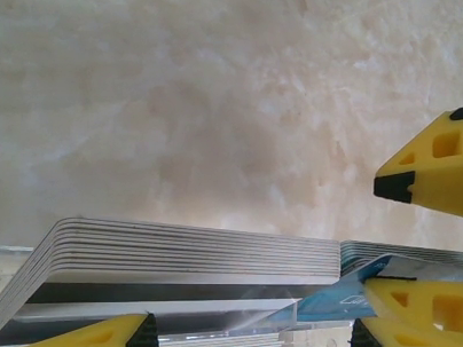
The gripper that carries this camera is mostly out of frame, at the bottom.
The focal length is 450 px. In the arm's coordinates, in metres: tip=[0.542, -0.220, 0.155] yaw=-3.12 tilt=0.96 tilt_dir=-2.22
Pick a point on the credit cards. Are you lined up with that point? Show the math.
Credit cards: at (169, 261)
Spot straight below the gripper: (172, 326)
Error right in the picture ≈ -0.013 m
Error up in the picture ≈ 0.016 m
Picture right, in the arm's axes = (cos(yaw), sin(yaw)) = (cos(-3.12), sin(-3.12)) = (-1.000, -0.022)
Picture up, in the arm's axes = (-sin(yaw), cos(yaw)) = (0.022, -1.000)
Move = error right · picture right + error up · picture up = -0.013 · (-1.000, -0.022) + 0.016 · (0.022, -1.000) = (0.013, -0.016) m
New position = tip + move = (0.542, -0.220) + (0.013, -0.016) = (0.555, -0.236) m
Distance to move = √(0.013² + (-0.016)²) = 0.021 m
Lined up (within 0.02 m)? 0.021 ≥ 0.02, so no
